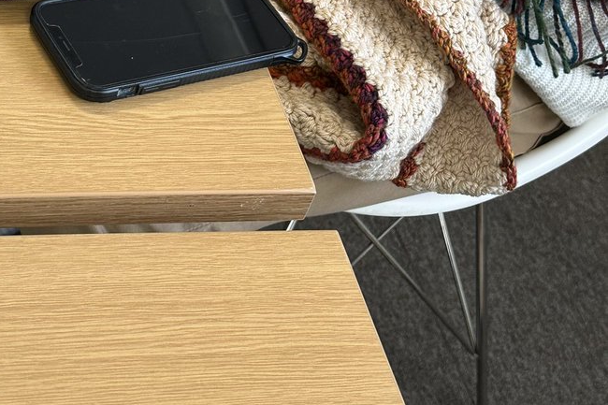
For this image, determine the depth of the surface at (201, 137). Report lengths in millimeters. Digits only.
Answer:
801
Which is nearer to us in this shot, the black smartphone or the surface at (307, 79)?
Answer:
black smartphone
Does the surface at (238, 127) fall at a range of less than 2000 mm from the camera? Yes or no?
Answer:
yes
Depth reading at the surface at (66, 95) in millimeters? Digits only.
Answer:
794
